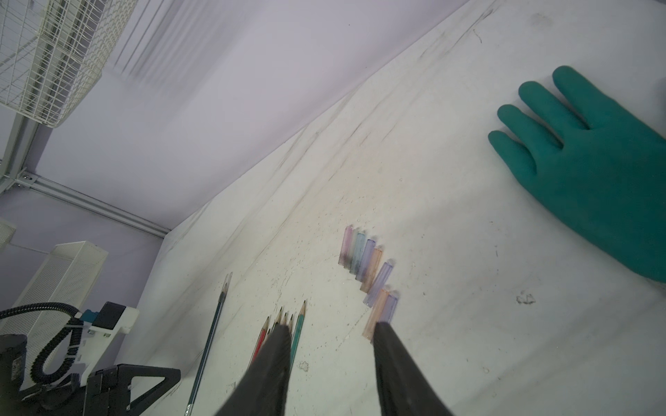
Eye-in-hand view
Please state the horizontal and vertical adjustment that aligns the gripper's axis with the green glove near 588,163. [centimetres] Roughly is fine. Roughly 19 cm to the right and 3 cm up.
What is the projected distance from the fingertips to the green glove near 588,163 along the approach direction? [centimetres] Roughly is fine. About 11 cm, forward only.
